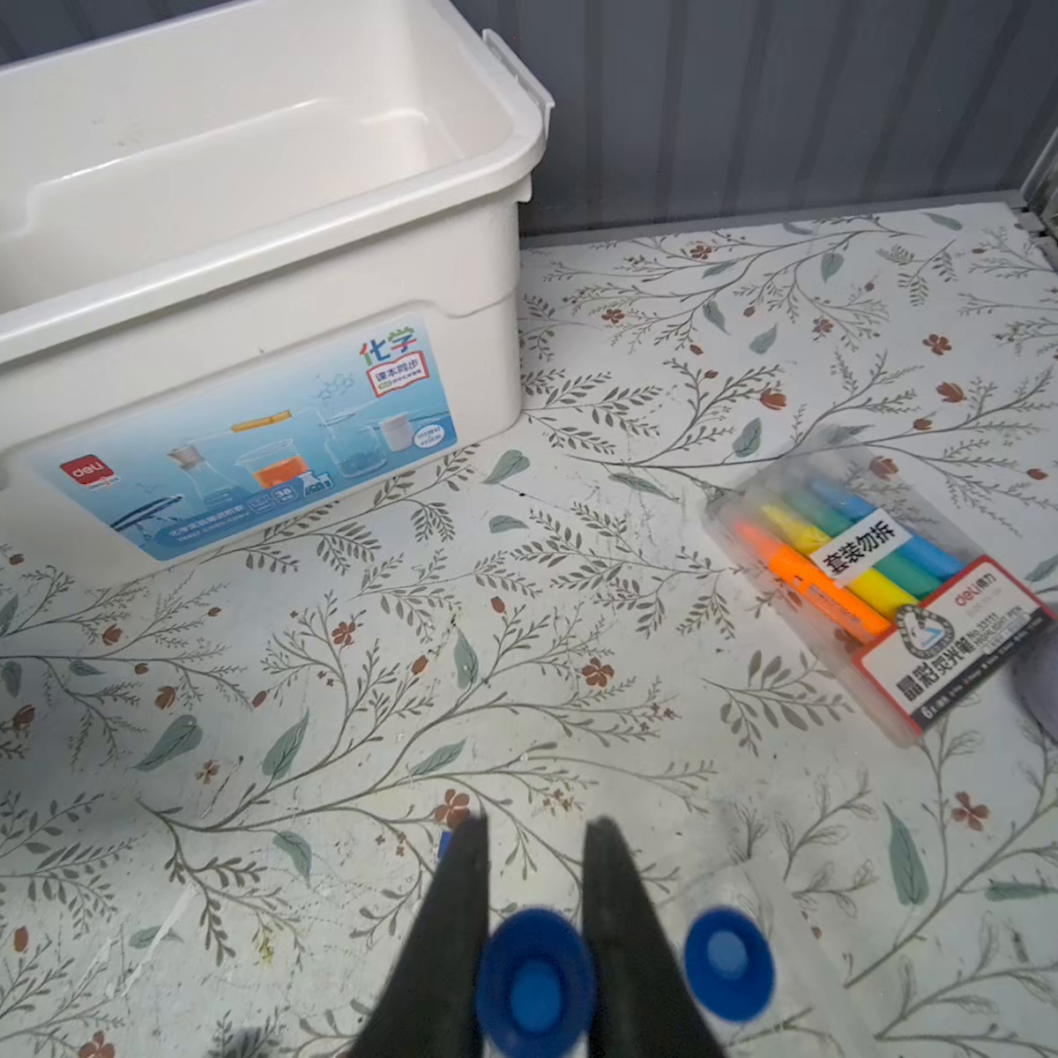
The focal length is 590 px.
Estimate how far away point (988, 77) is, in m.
0.429
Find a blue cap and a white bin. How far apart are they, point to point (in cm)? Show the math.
Blue cap: at (538, 967), depth ≈ 6.6 cm
White bin: at (121, 288), depth ≈ 20.8 cm
Offset across the image ≈ 19.0 cm
Depth offset = 20.8 − 6.6 = 14.2 cm
Total distance = √(offset across the image² + depth offset²) = √(19.0² + 14.2²) = 23.7 cm
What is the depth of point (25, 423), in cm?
23.9
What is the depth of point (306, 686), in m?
0.310
